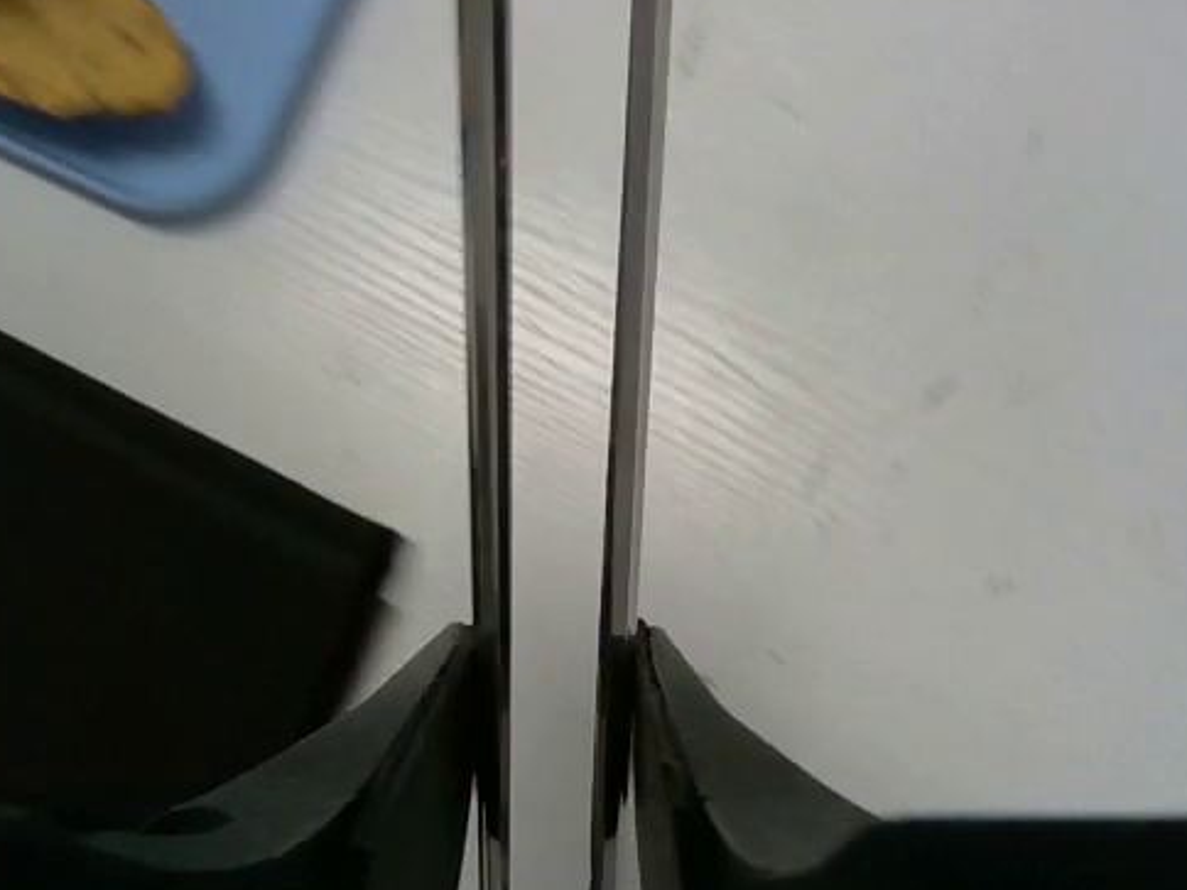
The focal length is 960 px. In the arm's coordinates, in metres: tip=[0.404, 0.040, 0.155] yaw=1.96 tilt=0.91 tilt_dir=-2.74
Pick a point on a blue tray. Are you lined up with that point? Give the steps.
Blue tray: pixel (256, 6)
Spot straight below the gripper: (588, 609)
Error right in the picture ~ -0.101 m
Error up in the picture ~ 0.183 m
Picture right, in the arm's axes = (cos(yaw), sin(yaw)) = (cos(1.96), sin(1.96)) = (-0.379, 0.925)
Picture up, in the arm's axes = (-sin(yaw), cos(yaw)) = (-0.925, -0.379)
Move = error right * picture right + error up * picture up = -0.101 * (-0.379, 0.925) + 0.183 * (-0.925, -0.379) = (-0.131, -0.163) m
Goal = tip + move = (0.404, 0.040) + (-0.131, -0.163) = (0.273, -0.123) m
Length of the move = sqrt((-0.131)**2 + (-0.163)**2) = 0.209 m
Lined up (within 0.02 m)? 0.209 >= 0.02, so no
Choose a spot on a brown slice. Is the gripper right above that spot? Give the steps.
Brown slice: pixel (52, 35)
Spot straight below the gripper: (588, 609)
Error right in the picture ~ -0.149 m
Error up in the picture ~ 0.161 m
Picture right, in the arm's axes = (cos(yaw), sin(yaw)) = (cos(1.96), sin(1.96)) = (-0.379, 0.925)
Picture up, in the arm's axes = (-sin(yaw), cos(yaw)) = (-0.925, -0.379)
Move = error right * picture right + error up * picture up = -0.149 * (-0.379, 0.925) + 0.161 * (-0.925, -0.379) = (-0.092, -0.199) m
Goal = tip + move = (0.404, 0.040) + (-0.092, -0.199) = (0.312, -0.159) m
Length of the move = sqrt((-0.092)**2 + (-0.199)**2) = 0.219 m
Lined up (within 0.02 m)? 0.219 >= 0.02, so no
